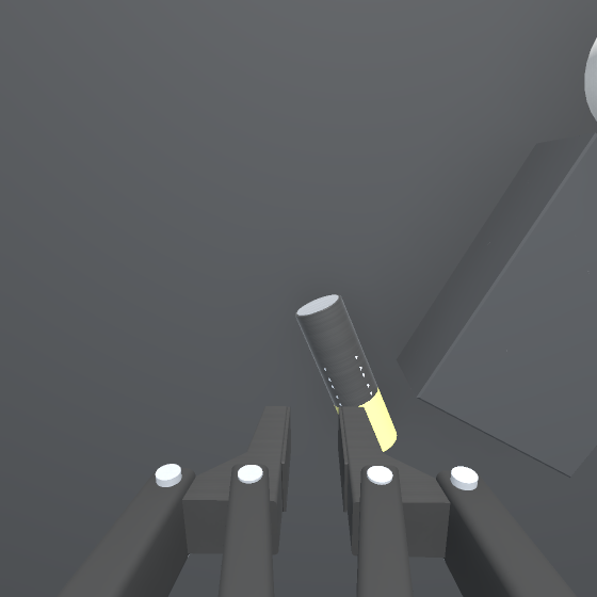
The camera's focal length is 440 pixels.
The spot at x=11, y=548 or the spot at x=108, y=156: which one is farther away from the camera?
spot at x=11, y=548
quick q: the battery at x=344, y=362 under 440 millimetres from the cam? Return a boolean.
true
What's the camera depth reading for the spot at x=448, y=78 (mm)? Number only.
172
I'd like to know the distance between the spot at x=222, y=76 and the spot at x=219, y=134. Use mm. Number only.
22
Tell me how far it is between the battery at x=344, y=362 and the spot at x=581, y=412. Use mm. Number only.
90
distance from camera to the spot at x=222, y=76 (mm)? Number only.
173
